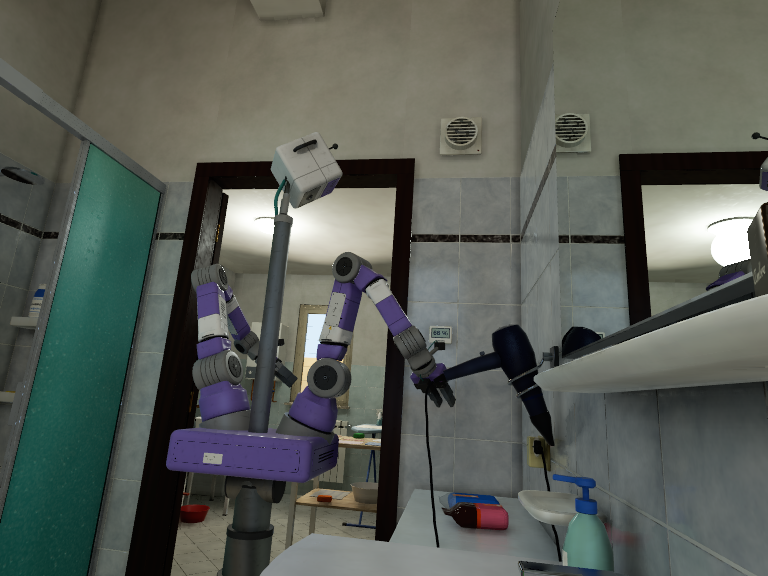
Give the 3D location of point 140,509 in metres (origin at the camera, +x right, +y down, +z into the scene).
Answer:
(-0.964, 0.877, 1.817)

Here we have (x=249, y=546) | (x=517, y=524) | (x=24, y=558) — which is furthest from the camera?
(x=24, y=558)

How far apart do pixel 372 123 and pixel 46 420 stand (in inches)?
68.03

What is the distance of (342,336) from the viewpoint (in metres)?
1.32

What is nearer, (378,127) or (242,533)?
(242,533)

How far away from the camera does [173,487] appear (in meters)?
1.93

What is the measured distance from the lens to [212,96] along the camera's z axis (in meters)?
2.28

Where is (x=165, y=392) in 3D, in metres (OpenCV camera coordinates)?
(-0.915, 0.438, 1.921)

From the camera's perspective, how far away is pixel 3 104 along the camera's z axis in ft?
6.64

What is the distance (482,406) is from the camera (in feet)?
5.68

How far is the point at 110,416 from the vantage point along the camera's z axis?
6.162 feet

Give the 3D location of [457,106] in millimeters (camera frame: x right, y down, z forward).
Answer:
(331, -817, 2064)

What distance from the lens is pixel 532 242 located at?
1.56 m

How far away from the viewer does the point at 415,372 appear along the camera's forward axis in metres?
1.23

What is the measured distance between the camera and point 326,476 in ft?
17.38

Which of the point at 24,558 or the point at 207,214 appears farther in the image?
the point at 207,214

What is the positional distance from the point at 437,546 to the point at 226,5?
2665 millimetres

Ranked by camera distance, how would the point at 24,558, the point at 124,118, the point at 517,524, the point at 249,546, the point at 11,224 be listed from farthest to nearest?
the point at 124,118 → the point at 11,224 → the point at 24,558 → the point at 517,524 → the point at 249,546

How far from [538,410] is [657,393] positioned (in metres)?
0.55

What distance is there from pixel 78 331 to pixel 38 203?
35.82 inches

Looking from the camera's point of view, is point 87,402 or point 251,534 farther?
point 87,402

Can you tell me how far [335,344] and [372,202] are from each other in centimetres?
255.2

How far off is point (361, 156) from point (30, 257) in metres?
1.63
